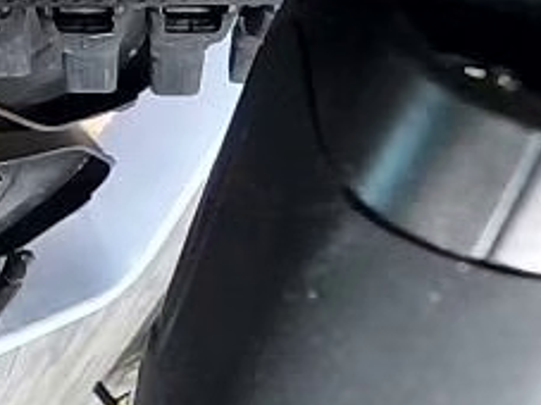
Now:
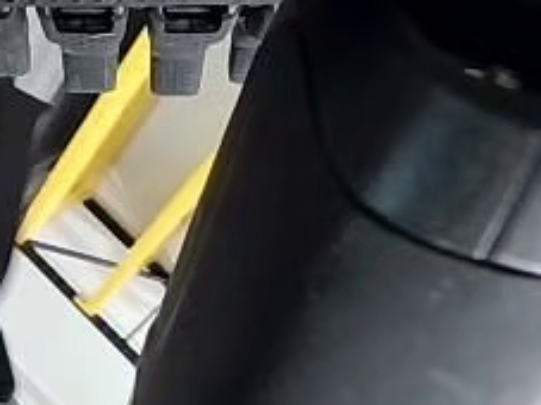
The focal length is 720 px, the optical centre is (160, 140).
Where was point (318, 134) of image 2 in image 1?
on the gripper
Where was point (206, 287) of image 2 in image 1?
on the gripper
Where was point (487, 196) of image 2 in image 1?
on the gripper
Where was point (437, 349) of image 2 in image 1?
on the gripper
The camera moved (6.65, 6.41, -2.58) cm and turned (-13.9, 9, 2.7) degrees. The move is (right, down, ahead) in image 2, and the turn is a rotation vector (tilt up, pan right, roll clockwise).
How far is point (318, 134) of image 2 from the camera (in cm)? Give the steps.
Match in image 1: it moves with the camera, so can't triangulate
Depth ~ 6.3 cm
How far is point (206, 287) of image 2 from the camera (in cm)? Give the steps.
Match in image 1: it moves with the camera, so can't triangulate
Depth ~ 7.7 cm
